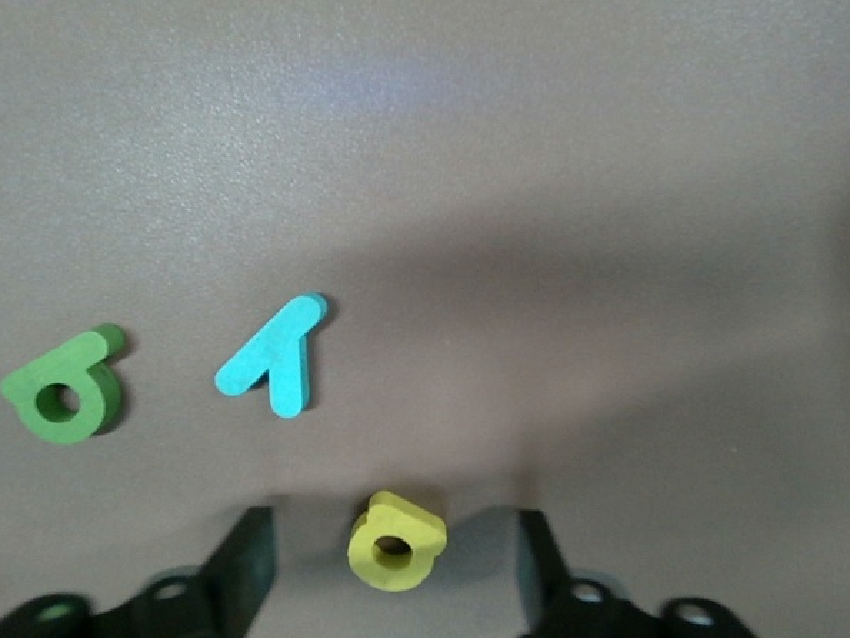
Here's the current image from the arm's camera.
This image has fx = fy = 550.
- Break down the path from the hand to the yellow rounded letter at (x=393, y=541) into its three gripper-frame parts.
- Left by 0.2 cm, then down by 0.0 cm, then back by 0.3 cm.
